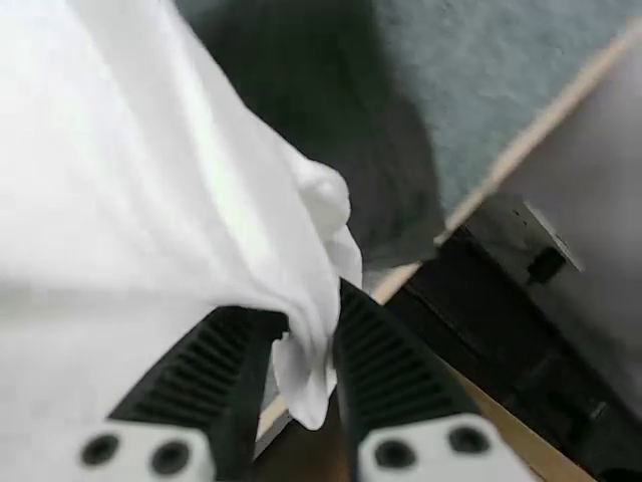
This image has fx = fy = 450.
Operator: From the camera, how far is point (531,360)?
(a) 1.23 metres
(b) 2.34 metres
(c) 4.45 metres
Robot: (a) 1.23 metres
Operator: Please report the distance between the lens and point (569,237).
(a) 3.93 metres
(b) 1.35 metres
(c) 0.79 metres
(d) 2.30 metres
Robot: (c) 0.79 metres
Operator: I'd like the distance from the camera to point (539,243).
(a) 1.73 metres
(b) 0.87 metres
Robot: (b) 0.87 metres
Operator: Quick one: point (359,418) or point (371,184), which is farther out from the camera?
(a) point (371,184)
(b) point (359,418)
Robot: (a) point (371,184)
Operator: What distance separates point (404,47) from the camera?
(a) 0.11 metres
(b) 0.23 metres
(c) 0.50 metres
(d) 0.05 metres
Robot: (b) 0.23 metres
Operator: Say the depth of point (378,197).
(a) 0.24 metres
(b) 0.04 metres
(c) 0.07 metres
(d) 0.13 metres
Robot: (a) 0.24 metres
